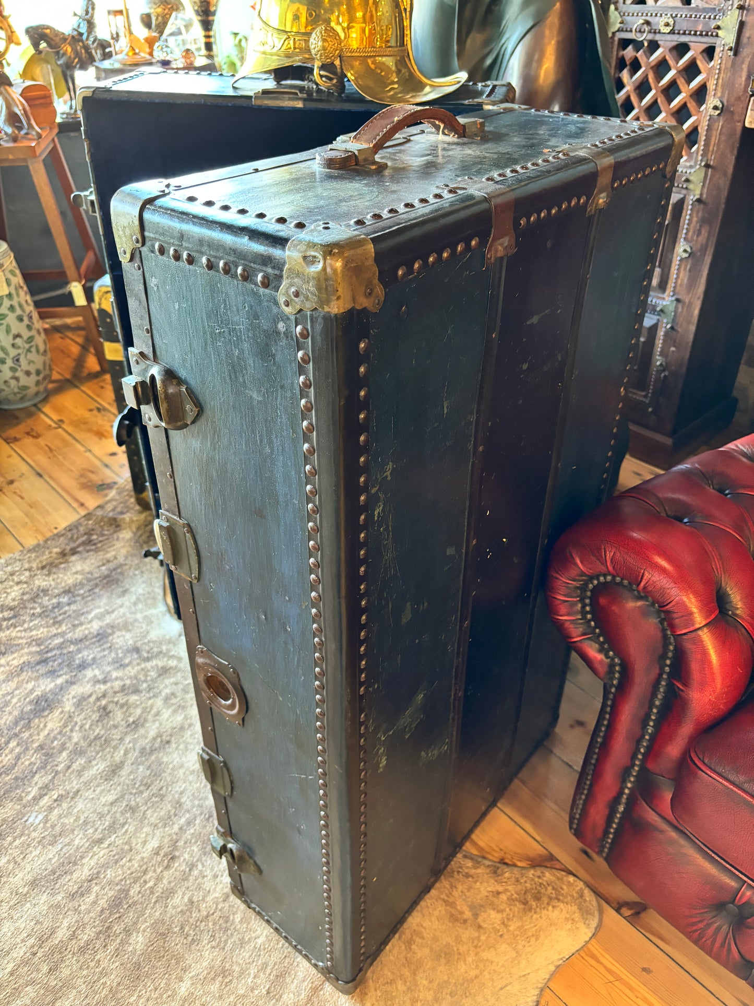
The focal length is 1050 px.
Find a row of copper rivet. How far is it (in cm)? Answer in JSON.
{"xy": [315, 637], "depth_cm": 107.0}
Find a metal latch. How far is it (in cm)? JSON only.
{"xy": [159, 393], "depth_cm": 106.0}
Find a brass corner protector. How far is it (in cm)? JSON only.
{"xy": [330, 273], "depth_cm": 86.1}
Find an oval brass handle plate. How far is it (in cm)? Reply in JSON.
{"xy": [220, 685], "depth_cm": 126.1}
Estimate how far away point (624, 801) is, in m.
1.447
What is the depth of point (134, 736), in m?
1.813
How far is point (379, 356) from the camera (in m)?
0.933
